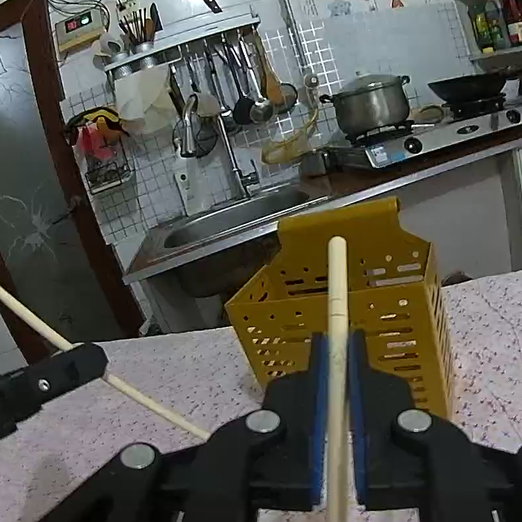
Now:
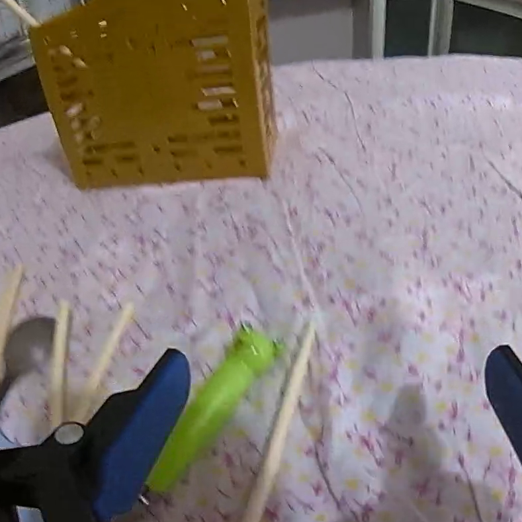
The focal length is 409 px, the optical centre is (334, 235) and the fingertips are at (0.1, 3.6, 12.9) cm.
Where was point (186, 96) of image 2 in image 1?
[372, 350]
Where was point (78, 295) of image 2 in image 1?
out of view
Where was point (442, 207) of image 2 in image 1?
out of view
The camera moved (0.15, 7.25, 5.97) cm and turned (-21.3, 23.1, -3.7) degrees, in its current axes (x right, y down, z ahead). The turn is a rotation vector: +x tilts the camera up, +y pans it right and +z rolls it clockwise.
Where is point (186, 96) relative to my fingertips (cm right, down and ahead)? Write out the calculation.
Same point in image 1: (372, 350)
Lens distortion: too large to triangulate
Depth: about 22.3 cm
Right of the camera: about -8.9 cm
Down from the camera: about -8.4 cm
Offset = (right, down, depth) - fingertips = (-8.9, -8.4, 22.3) - (0.1, 3.6, 12.9) = (-9.0, -12.0, 9.4) cm
If I closed now, would that point be between the fingertips? no
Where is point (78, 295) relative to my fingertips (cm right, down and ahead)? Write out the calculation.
Same point in image 1: out of view, so can't triangulate
Depth: about 18.7 cm
Right of the camera: about -13.8 cm
Down from the camera: about 3.2 cm
Offset = (right, down, depth) - fingertips = (-13.8, 3.2, 18.7) - (0.1, 3.6, 12.9) = (-13.9, -0.4, 5.8) cm
If I closed now, would that point be between the fingertips? no
